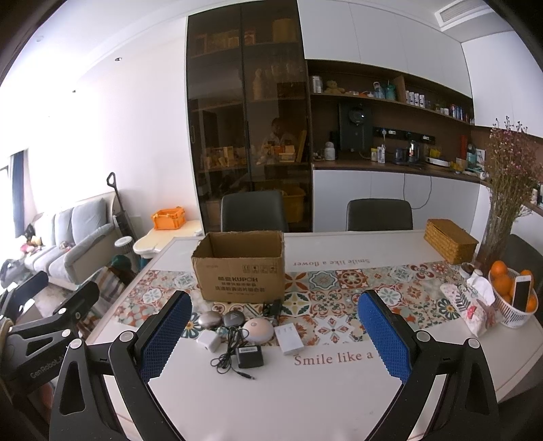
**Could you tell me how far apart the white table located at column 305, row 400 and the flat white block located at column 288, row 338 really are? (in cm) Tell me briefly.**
Close to 15.1 centimeters.

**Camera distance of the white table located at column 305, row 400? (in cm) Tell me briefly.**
29.3 centimeters or so.

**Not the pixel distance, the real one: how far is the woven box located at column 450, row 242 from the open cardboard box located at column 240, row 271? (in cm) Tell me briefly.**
77.5 centimeters

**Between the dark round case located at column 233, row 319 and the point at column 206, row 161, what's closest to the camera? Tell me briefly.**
The nearer one is the dark round case located at column 233, row 319.

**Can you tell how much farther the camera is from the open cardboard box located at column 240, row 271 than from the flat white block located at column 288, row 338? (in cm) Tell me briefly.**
7.4 centimeters farther.

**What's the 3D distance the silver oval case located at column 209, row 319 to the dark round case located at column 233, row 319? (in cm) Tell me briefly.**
Straight line: 6.3 centimeters.

